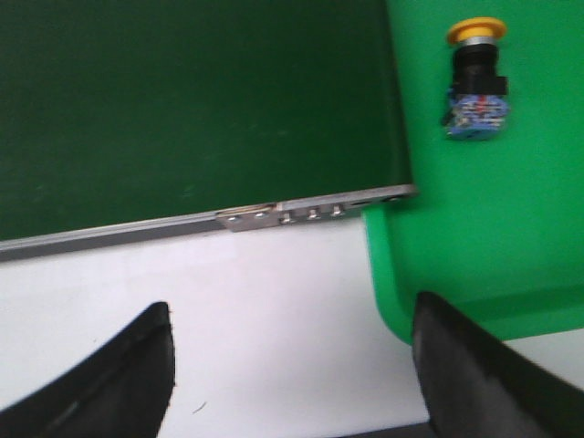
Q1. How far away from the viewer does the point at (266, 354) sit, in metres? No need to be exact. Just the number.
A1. 0.30

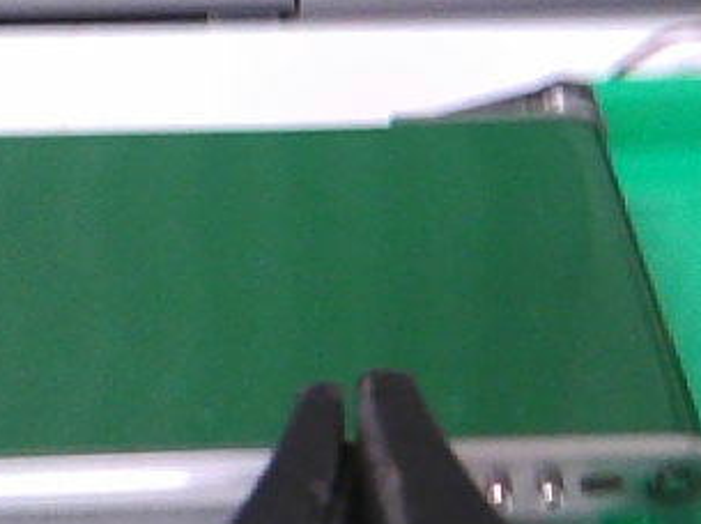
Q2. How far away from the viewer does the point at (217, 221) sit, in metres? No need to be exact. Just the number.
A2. 0.38

